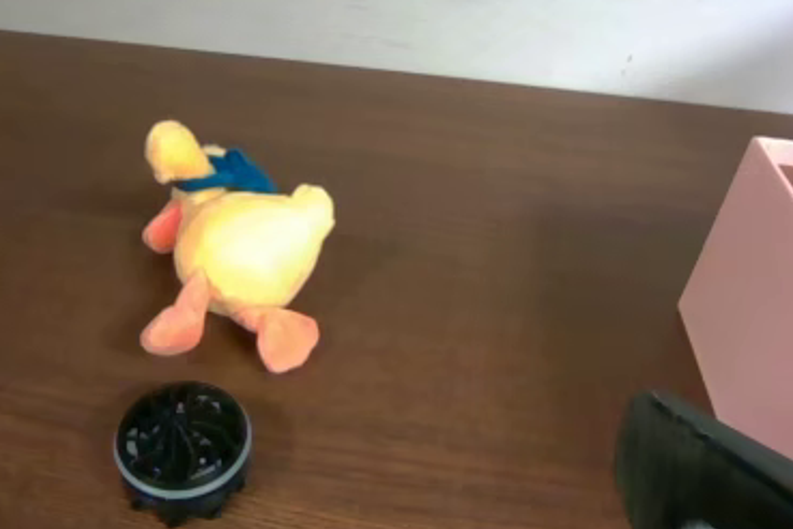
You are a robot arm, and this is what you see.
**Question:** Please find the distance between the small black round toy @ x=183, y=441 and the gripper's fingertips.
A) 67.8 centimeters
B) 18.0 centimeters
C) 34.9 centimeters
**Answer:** B

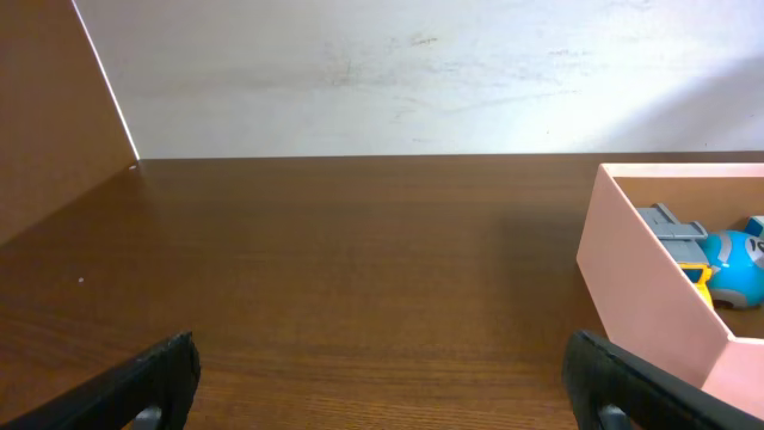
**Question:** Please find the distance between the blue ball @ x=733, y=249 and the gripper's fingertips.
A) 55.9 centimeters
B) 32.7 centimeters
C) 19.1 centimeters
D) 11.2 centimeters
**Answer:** B

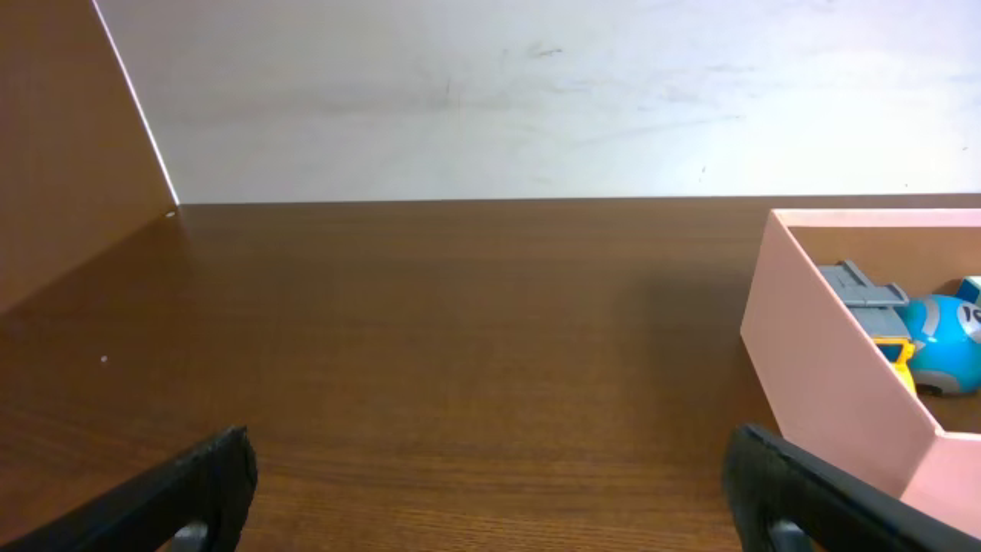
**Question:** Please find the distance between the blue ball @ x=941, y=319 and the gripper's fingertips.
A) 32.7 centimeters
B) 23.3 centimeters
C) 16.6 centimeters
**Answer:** A

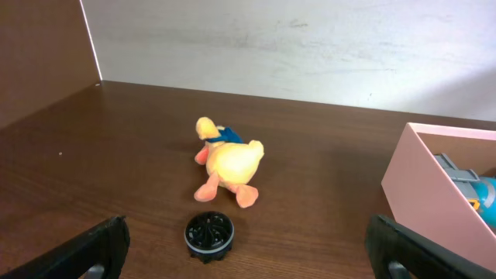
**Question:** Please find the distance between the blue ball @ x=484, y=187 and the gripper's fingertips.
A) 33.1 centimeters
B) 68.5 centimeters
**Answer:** A

